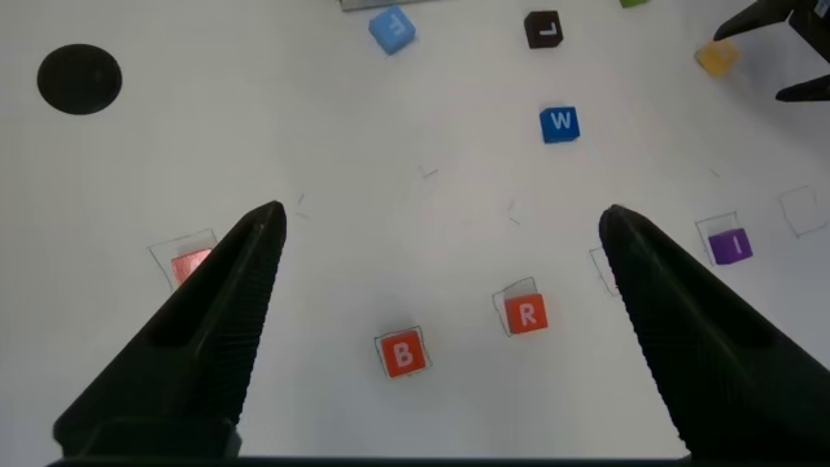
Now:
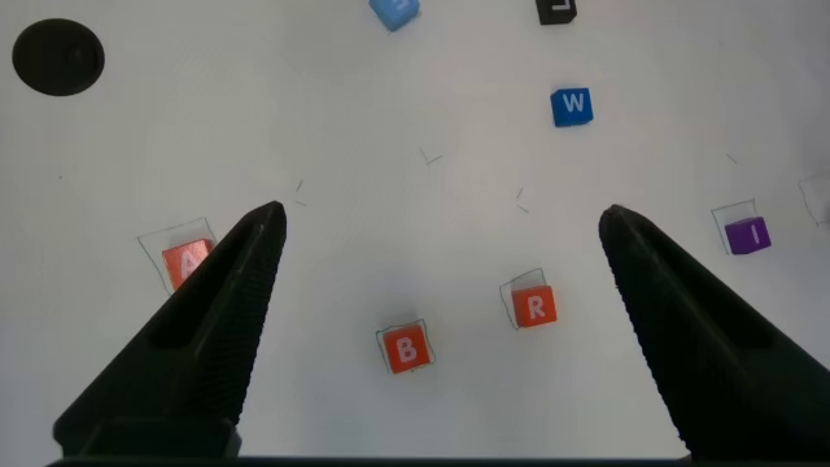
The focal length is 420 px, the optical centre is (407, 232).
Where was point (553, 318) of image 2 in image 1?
[544, 325]
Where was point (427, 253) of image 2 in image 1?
[423, 262]
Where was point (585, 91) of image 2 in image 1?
[572, 110]
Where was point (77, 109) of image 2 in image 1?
[95, 127]
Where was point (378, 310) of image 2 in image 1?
[375, 317]
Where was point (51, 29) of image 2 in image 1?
[72, 53]
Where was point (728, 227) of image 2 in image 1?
[711, 238]
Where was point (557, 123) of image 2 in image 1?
[545, 140]
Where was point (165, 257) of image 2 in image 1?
[174, 265]
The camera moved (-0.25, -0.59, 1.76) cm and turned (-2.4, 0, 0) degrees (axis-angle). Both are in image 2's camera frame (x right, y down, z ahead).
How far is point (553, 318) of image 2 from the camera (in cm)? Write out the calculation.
Same point in image 1: (544, 325)
Lens distortion: small
Without the rotation = (544, 325) rotated by (2.4, 0, 0) degrees = (543, 307)
Parallax in y = 307 - 318 = -11 px
Pixels from centre = 307 - 232 = 75 px
Depth = (focal length * move down - pixels from centre * move ahead) / parallax = (420 * (-0.59) - 75 * 1.76) / (-11) = (-247.8 - 132) / (-11) = -379.8 / (-11) = 34.5 cm
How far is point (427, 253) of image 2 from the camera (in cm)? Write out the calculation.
Same point in image 1: (423, 262)
Lens distortion: small
Without the rotation = (423, 262) rotated by (2.4, 0, 0) degrees = (423, 244)
Parallax in y = 244 - 253 = -9 px, too small to triangulate
Depth by eye ≈ 34.3 cm
